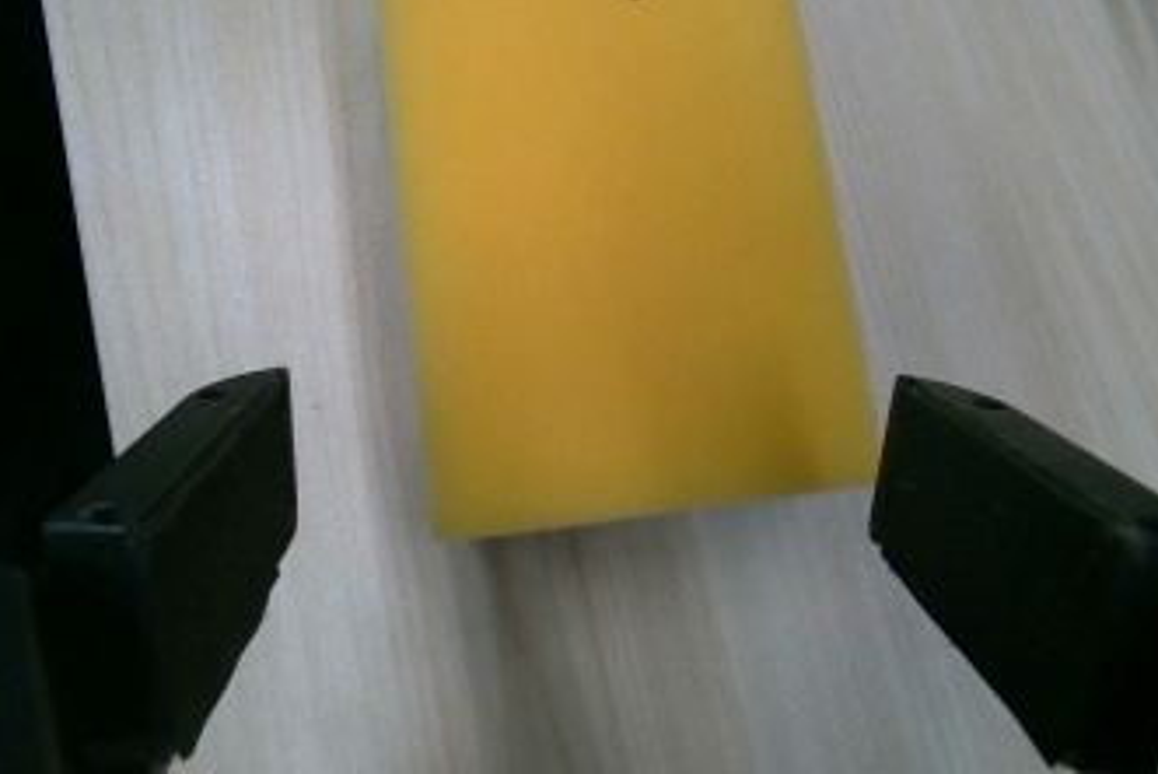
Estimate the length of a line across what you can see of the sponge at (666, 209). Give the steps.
True size ≈ 6.6 cm
Endpoints: (409, 238), (826, 192)
Size in the image = √((826 − 409)² + (238 − 192)²) = 420 px
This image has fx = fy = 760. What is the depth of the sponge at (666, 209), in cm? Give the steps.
Distance from the camera = focal length × true size ÷ size in the image = 760 × 6.6 ÷ 420 = 11.9 cm
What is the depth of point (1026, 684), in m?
0.06
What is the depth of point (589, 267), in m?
0.12
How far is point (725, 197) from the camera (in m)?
0.12
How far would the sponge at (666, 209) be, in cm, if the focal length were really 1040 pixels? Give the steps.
Distance from the camera = focal length × true size ÷ size in the image = 1040 × 6.6 ÷ 420 = 16.3 cm
